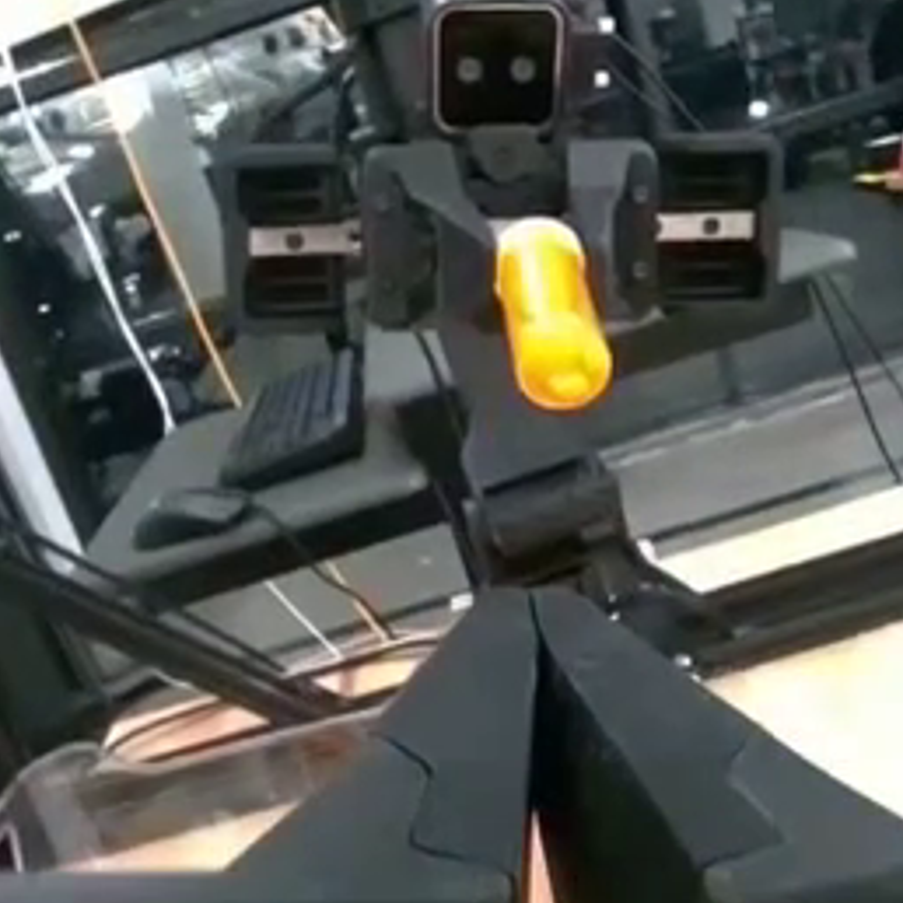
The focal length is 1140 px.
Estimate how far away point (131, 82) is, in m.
3.67
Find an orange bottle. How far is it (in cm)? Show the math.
Location: (561, 355)
Edges: (504, 324), (593, 304)
Apparent size = √((593 - 504)² + (324 - 304)²) = 91 px
Physical size ≈ 2.6 cm
Distance = focal length × physical size / apparent size = 1140 × 2.6 / 91 = 32.6 cm
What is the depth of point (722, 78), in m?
3.50
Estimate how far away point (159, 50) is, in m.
3.64
